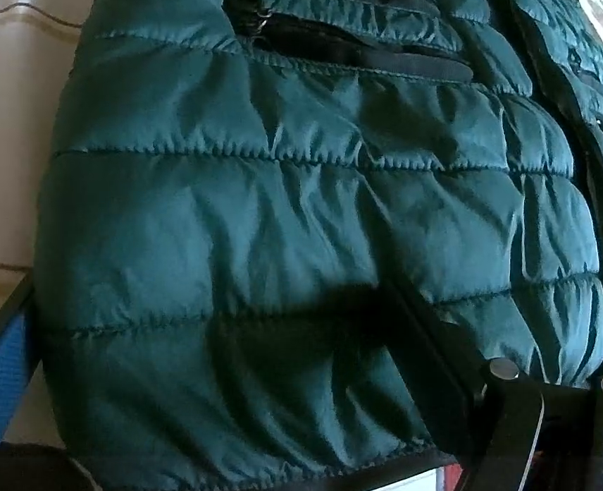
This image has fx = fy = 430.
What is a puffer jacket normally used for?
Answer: Keeping warm in cold weather
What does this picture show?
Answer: A dark green padded garment with horizontal stitching fills most of the view, with a black gripper against it at the lower right.
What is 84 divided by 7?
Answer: 12
distance from camera to the point at [146, 242]? (in inches) Roughly is fine.
Answer: 4
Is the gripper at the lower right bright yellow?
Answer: No, it is black.
